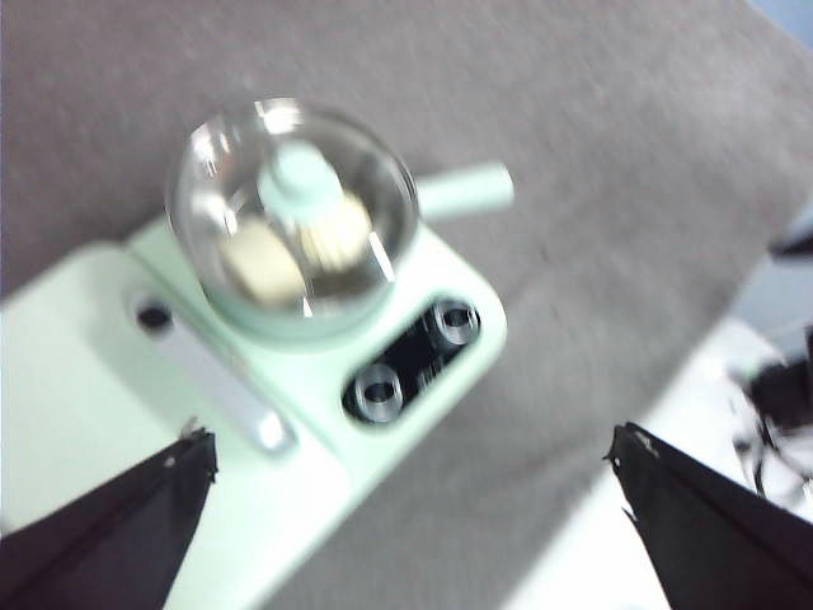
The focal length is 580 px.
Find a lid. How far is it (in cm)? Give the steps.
Location: (292, 209)
Opposite edges: (174, 171), (406, 246)
Span in the image = √((406 - 174)² + (246 - 171)²) = 244 px
True span ≈ 15.3 cm
Depth = focal length × true span / span in the image = 580 × 15.3 / 244 = 36.4 cm
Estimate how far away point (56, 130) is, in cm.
51.5
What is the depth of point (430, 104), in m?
0.600
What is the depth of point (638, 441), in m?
0.109
